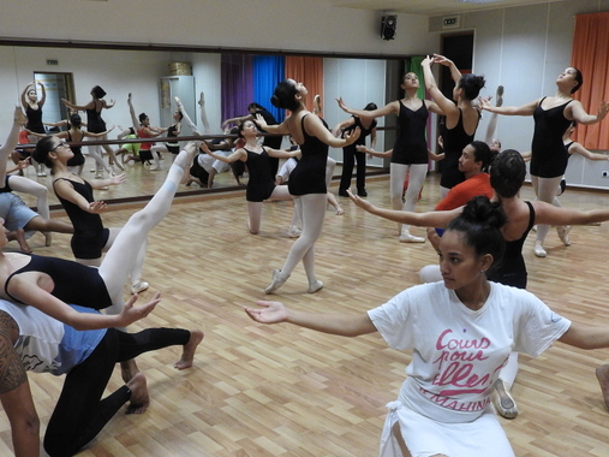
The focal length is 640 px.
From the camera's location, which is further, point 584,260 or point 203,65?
point 203,65

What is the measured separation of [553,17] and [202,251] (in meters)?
7.36

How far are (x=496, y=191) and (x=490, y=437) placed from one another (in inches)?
48.7

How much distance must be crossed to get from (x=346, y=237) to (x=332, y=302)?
2.25 m

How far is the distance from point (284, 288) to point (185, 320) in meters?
0.96

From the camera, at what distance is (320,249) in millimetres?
6074

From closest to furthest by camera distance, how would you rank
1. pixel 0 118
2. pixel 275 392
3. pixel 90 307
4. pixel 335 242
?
pixel 90 307, pixel 275 392, pixel 335 242, pixel 0 118

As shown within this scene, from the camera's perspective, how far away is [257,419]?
2.79 metres

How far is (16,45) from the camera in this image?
763 centimetres

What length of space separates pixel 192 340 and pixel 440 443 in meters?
1.70

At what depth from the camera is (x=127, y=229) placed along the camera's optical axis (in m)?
2.95

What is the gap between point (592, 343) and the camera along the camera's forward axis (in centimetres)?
198

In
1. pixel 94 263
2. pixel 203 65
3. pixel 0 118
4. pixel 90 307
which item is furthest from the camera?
pixel 203 65

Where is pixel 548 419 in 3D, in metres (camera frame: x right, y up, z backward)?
(1.07, -0.84, -2.76)

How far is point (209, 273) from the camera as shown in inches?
208

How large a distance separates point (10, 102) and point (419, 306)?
24.4 feet

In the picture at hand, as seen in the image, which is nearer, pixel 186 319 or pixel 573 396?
pixel 573 396

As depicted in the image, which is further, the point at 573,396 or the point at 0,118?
the point at 0,118

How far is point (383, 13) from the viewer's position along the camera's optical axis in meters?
11.3

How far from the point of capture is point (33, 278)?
7.18ft

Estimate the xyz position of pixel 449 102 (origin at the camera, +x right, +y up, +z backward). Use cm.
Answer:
(119, 102, -534)

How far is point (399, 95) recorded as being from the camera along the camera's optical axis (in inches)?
474

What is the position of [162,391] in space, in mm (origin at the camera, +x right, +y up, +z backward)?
(-698, -802, -3087)
